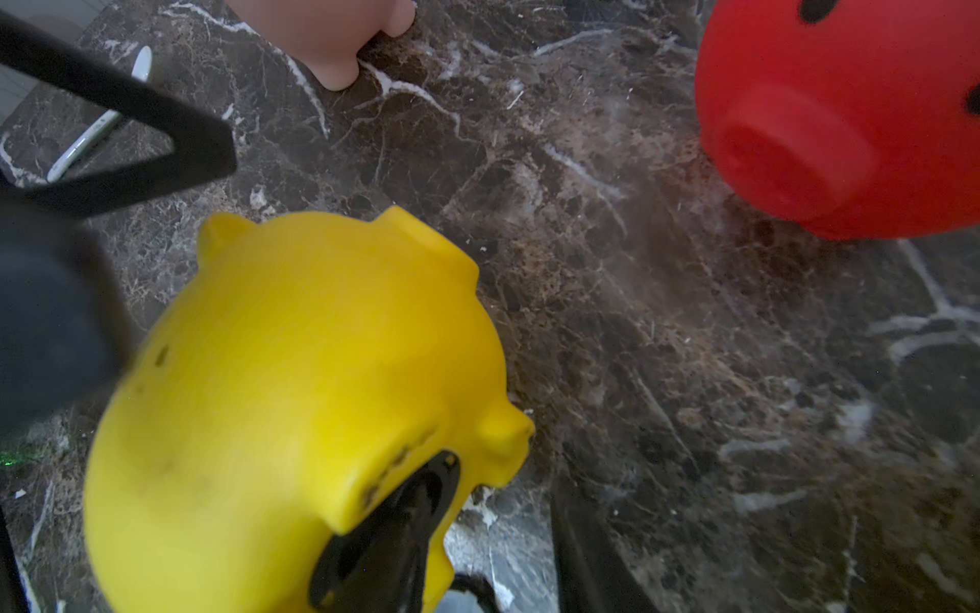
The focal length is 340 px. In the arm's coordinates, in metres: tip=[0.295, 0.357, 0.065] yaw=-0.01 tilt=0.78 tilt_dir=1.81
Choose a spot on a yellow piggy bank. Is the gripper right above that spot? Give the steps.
Yellow piggy bank: at (318, 369)
Going straight down, the gripper lands at: (497, 493)
Gap right in the image ≈ -0.023 m
Gap up in the image ≈ 0.030 m
Image right, in the arm's axes = (cos(yaw), sin(yaw)) = (cos(-0.01), sin(-0.01)) = (1.000, -0.010)
Image up, in the arm's axes = (-sin(yaw), cos(yaw)) = (0.010, 1.000)
Move = gap right × image right + gap up × image up = -0.023 × (1.000, -0.010) + 0.030 × (0.010, 1.000) = (-0.023, 0.030) m
Target = tip + move = (0.295, 0.357) + (-0.023, 0.030) = (0.272, 0.387) m
Distance to move = √((-0.023)² + 0.030²) = 0.038 m
Lined up (within 0.02 m)? 0.038 ≥ 0.02, so no
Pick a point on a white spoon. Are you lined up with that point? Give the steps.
White spoon: at (97, 131)
Going straight down, the gripper lands at: (497, 493)
Gap right in the image ≈ -0.316 m
Gap up in the image ≈ 0.211 m
Image right, in the arm's axes = (cos(yaw), sin(yaw)) = (cos(-0.01), sin(-0.01)) = (1.000, -0.010)
Image up, in the arm's axes = (-sin(yaw), cos(yaw)) = (0.010, 1.000)
Move = gap right × image right + gap up × image up = -0.316 × (1.000, -0.010) + 0.211 × (0.010, 1.000) = (-0.314, 0.214) m
Target = tip + move = (0.295, 0.357) + (-0.314, 0.214) = (-0.019, 0.571) m
Distance to move = √((-0.314)² + 0.214²) = 0.380 m
Lined up (within 0.02 m)? 0.380 ≥ 0.02, so no
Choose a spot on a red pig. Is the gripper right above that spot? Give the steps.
Red pig: at (838, 88)
Going straight down, the gripper lands at: (497, 493)
Gap right in the image ≈ 0.088 m
Gap up in the image ≈ 0.090 m
Image right, in the arm's axes = (cos(yaw), sin(yaw)) = (cos(-0.01), sin(-0.01)) = (1.000, -0.010)
Image up, in the arm's axes = (-sin(yaw), cos(yaw)) = (0.010, 1.000)
Move = gap right × image right + gap up × image up = 0.088 × (1.000, -0.010) + 0.090 × (0.010, 1.000) = (0.089, 0.089) m
Target = tip + move = (0.295, 0.357) + (0.089, 0.089) = (0.384, 0.446) m
Distance to move = √(0.089² + 0.089²) = 0.126 m
Lined up (within 0.02 m)? 0.126 ≥ 0.02, so no
